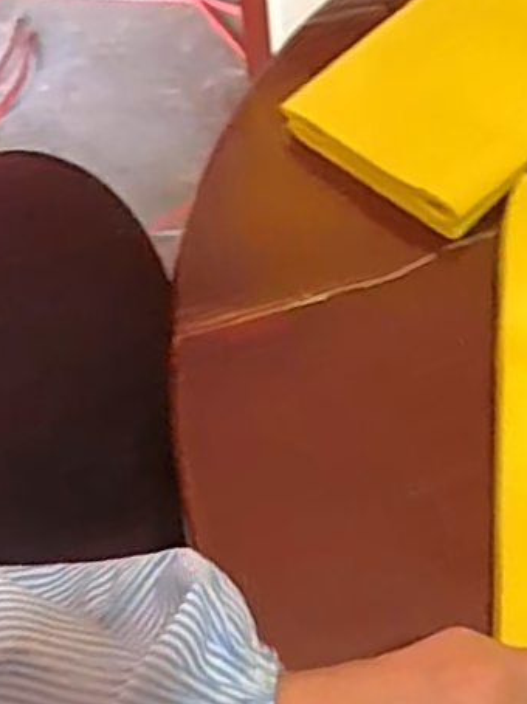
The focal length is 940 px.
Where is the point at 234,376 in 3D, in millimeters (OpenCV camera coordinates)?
(-13, 12, 438)

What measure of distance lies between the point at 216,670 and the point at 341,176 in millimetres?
282

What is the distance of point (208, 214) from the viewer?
1.612 feet

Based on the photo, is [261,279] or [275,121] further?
[275,121]

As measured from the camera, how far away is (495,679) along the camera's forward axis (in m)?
0.289

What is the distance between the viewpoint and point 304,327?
0.451 metres

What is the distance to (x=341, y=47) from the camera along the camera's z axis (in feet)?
1.734

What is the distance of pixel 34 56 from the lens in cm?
134.5

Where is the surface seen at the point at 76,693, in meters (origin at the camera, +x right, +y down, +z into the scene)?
(-0.054, 0.100, 0.271)

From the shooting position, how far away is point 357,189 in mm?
486

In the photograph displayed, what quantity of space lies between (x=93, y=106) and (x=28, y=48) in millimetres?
148

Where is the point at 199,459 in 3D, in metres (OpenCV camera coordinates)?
(-0.028, 0.048, 0.421)

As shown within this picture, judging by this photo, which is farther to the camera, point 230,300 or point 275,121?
point 275,121

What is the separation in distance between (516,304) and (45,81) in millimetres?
998

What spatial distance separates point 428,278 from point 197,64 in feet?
3.020

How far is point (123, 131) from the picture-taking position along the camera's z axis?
1276 mm

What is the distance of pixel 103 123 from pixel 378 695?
109.5cm

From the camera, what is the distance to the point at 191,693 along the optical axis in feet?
0.906

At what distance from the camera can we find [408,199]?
0.474m

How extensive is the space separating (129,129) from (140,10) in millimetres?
188
